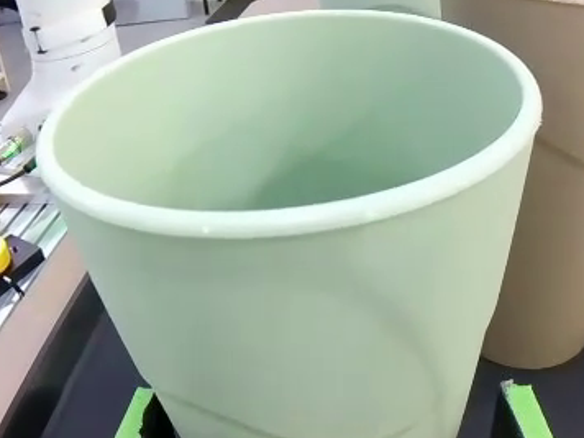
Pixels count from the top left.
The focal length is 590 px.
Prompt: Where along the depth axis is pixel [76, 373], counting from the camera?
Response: 26 centimetres

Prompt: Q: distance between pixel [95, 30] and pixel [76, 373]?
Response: 48 centimetres

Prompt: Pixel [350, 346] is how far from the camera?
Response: 8 centimetres

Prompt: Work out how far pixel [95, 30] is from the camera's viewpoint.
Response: 63 centimetres

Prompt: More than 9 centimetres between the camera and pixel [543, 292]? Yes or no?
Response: Yes

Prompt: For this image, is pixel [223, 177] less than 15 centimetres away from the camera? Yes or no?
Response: Yes

